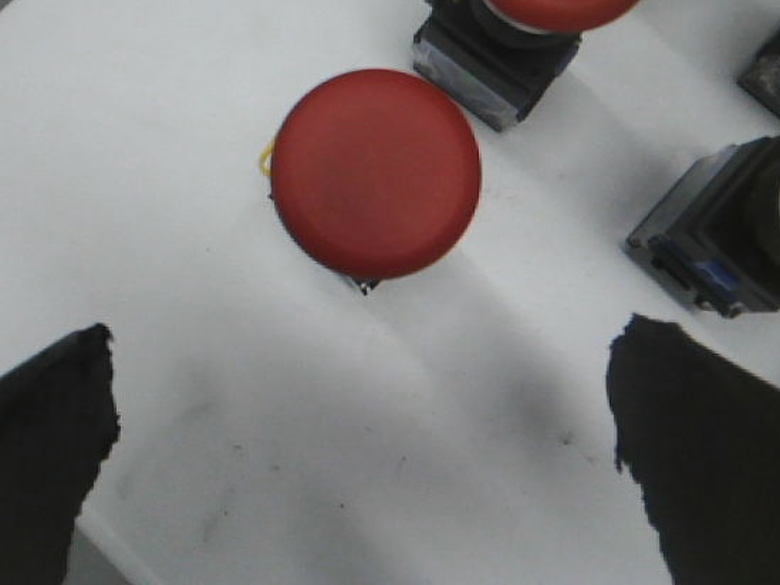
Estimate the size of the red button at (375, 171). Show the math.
Actual size ≈ 3.8 cm
Edges: (375, 70), (375, 279)
Size in the image = 279 − 70 = 209 px
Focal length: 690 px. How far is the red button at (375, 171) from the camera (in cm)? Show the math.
Distance from the camera = focal length × actual size ÷ size in the image = 690 × 3.8 ÷ 209 = 12.5 cm
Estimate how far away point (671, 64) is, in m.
0.21
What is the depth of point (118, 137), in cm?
19.8
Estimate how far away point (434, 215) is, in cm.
12.3
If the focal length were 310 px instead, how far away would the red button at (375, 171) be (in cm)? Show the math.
Distance from the camera = focal length × actual size ÷ size in the image = 310 × 3.8 ÷ 209 = 5.6 cm
